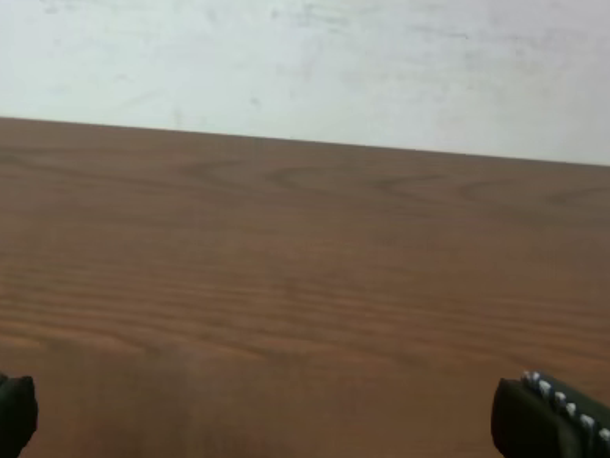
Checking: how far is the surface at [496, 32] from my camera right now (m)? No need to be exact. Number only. 0.57
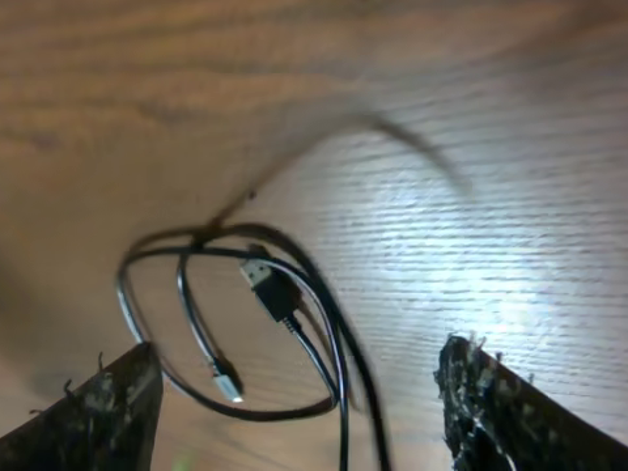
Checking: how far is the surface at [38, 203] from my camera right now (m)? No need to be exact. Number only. 0.24
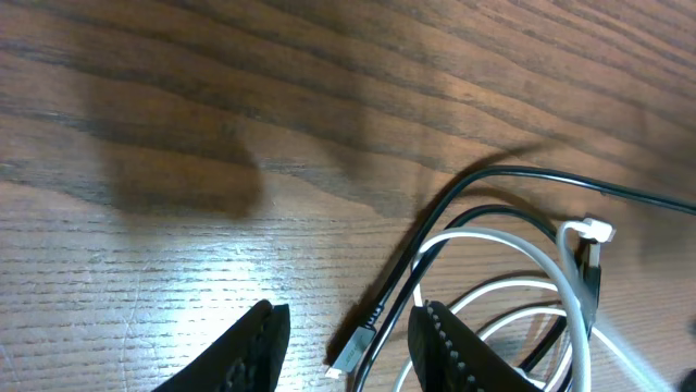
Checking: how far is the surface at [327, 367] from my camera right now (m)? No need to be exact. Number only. 0.15
